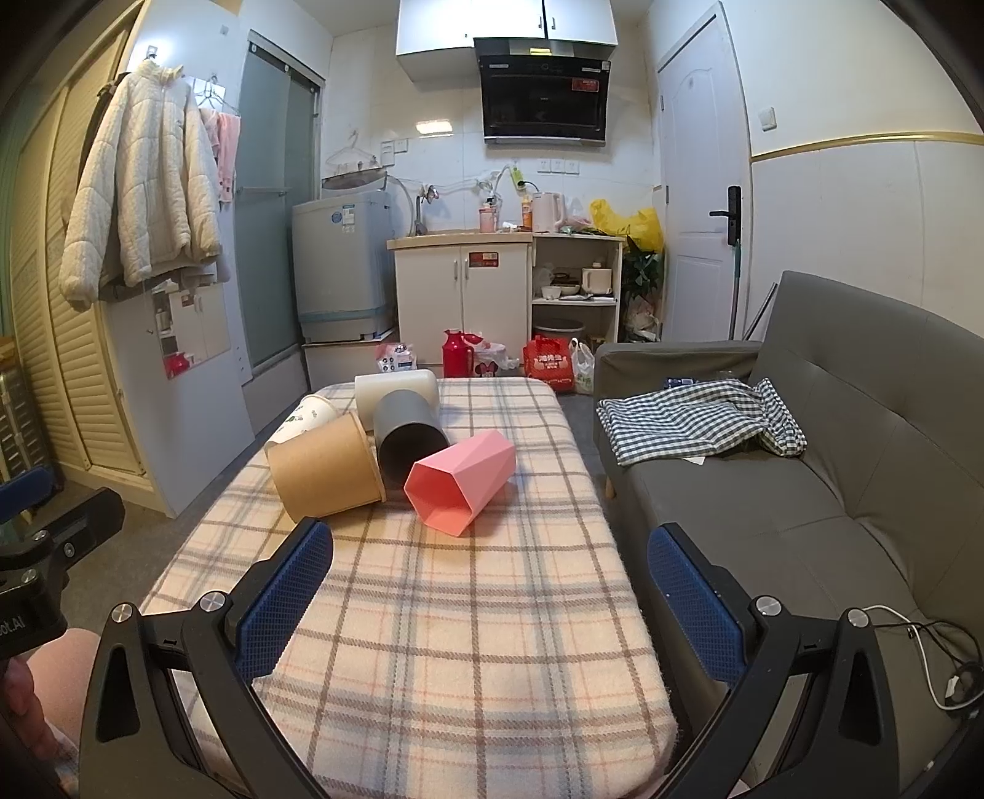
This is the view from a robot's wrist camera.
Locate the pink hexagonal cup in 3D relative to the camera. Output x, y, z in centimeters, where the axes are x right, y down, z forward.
(-3.5, 6.1, 30.5)

